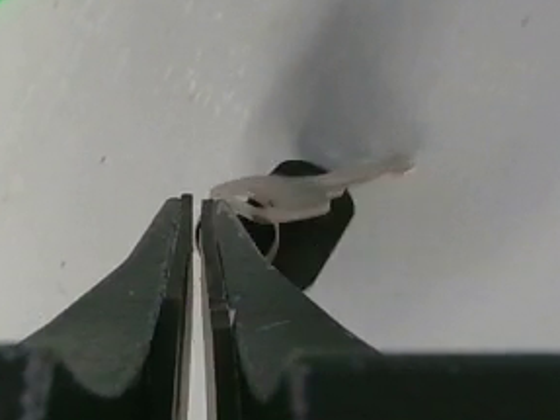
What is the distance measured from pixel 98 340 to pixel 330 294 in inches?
5.16

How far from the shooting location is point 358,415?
3.4 cm

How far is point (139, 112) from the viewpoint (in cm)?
19.6

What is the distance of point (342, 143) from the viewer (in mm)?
193

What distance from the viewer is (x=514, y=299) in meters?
0.202

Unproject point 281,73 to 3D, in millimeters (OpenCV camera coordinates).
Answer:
(0, -34, 189)

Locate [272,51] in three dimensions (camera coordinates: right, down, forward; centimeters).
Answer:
(-0.2, -3.9, 18.8)

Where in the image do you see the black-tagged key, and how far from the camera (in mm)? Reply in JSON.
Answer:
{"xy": [320, 182], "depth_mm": 192}

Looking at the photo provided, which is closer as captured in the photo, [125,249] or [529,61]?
[529,61]

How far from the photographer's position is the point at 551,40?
0.180m

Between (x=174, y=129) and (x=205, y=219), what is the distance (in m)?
0.072

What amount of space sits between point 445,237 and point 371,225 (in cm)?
1.8

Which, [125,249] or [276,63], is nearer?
[276,63]

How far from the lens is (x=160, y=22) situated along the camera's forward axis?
18.8 centimetres

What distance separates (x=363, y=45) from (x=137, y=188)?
7.0cm

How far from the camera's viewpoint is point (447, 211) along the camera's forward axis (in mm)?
196

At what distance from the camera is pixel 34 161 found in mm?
204
